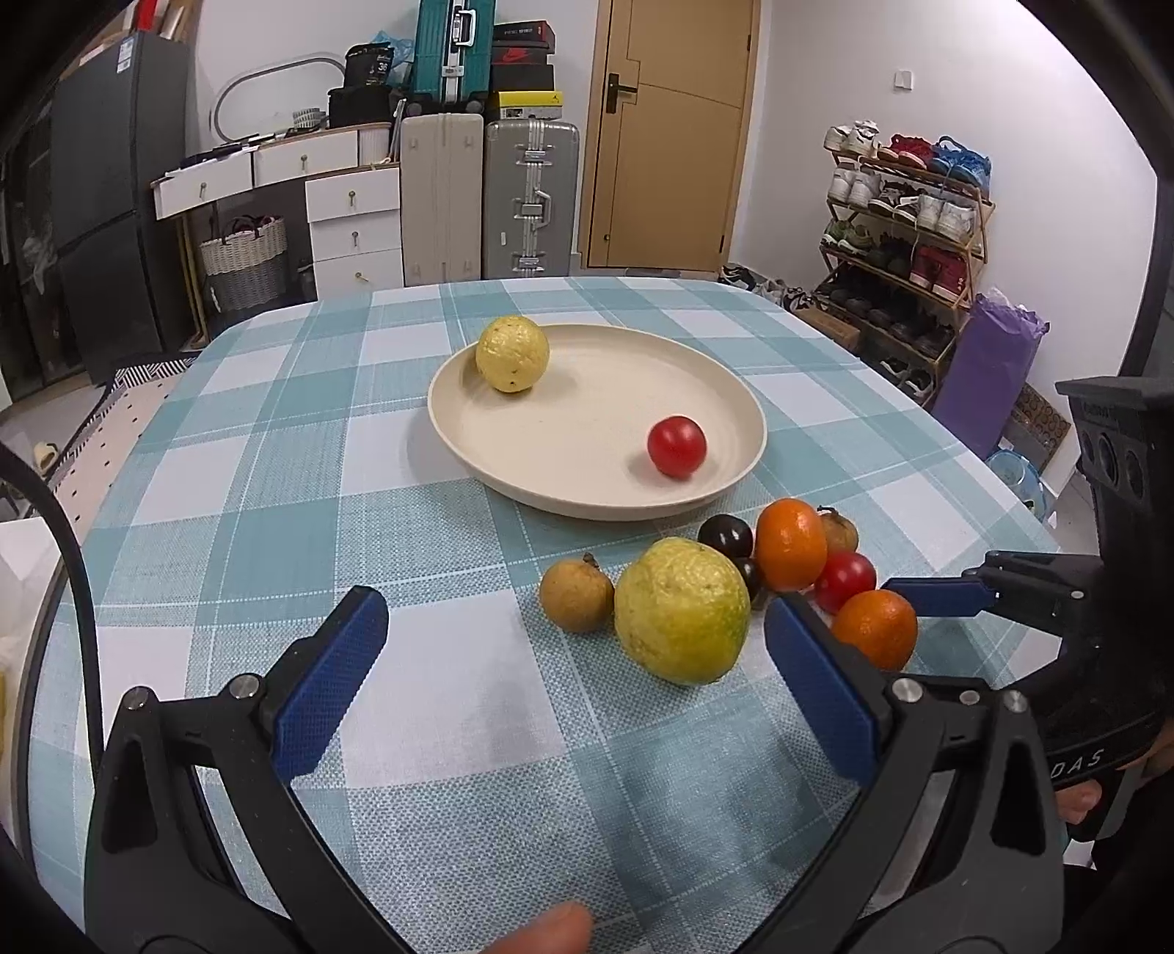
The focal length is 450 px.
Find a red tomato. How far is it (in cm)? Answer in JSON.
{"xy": [679, 445], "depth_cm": 27.2}
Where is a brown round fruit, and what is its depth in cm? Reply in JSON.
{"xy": [577, 594], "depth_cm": 18.2}
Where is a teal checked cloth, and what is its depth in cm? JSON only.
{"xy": [503, 770], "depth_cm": 14.2}
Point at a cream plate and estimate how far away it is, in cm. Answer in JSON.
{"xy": [564, 448], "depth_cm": 29.7}
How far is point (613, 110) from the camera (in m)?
1.87
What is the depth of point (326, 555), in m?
0.21
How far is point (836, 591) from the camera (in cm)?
19.3
